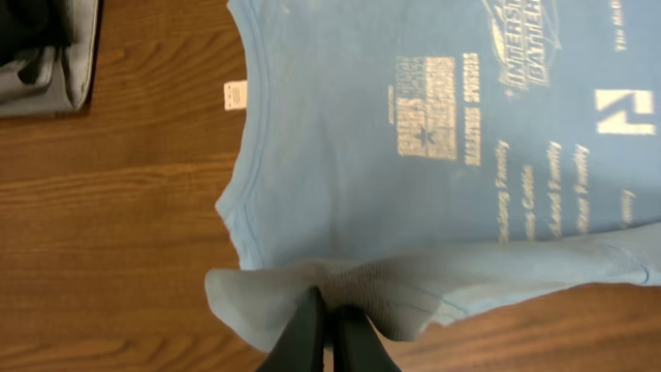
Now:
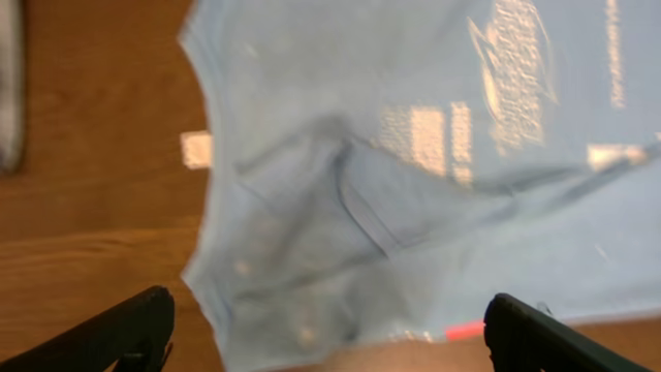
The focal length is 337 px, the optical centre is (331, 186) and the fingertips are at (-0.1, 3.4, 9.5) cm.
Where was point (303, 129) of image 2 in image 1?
[329, 76]
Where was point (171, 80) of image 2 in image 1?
[218, 36]
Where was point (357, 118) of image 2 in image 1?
[377, 67]
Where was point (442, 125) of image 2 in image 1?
[453, 70]
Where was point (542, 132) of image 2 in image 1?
[547, 74]
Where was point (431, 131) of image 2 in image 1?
[442, 76]
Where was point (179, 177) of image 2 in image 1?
[218, 120]
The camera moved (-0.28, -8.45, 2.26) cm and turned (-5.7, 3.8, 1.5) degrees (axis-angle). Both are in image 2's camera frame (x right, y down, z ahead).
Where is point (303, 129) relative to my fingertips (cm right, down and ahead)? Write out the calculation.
In image 1: (329, 76)
Lens distortion: small
Without the rotation = (329, 76) rotated by (5.7, -3.8, -1.5) degrees = (303, 38)
Shift in y = 38 - 129 = -91 px
Pixels from centre = 38 - 186 = -148 px
Depth = (focal length * move down - pixels from centre * move ahead) / shift = (337 * (-8.45) - (-148) * 2.26) / (-91) = (-2847.65 - (-334.48)) / (-91) = -2513.17 / (-91) = 27.6 cm
Right of the camera = (x - centre x) * depth / focal length = (303 - 331) * 27.6 / 337 = -2.3 cm
Down from the camera = (y - centre y) * depth / focal length = (129 - 186) * 27.6 / 337 = -4.7 cm
Offset = (right, down, depth) - fingertips = (-2.3, -4.7, 27.6) - (-0.1, 3.4, 9.5) = (-2.2, -8.1, 18.1) cm
Would closing now pinch that exact spot? no
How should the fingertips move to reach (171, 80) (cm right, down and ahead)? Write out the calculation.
In image 1: (218, 36)
Lens distortion: small
Without the rotation = (218, 36) rotated by (5.7, -3.8, -1.5) degrees = (181, -7)
Shift in y = -7 - 80 = -87 px
Pixels from centre = -7 - 186 = -193 px
Depth = (focal length * move down - pixels from centre * move ahead) / shift = (337 * (-8.45) - (-193) * 2.26) / (-87) = (-2847.65 - (-436.18)) / (-87) = -2411.47 / (-87) = 27.7 cm
Right of the camera ≈ -13.2 cm
Down from the camera ≈ -8.9 cm
Offset = (right, down, depth) - fingertips = (-13.2, -8.9, 27.7) - (-0.1, 3.4, 9.5) = (-13.1, -12.3, 18.2) cm
Would closing now pinch that exact spot? no
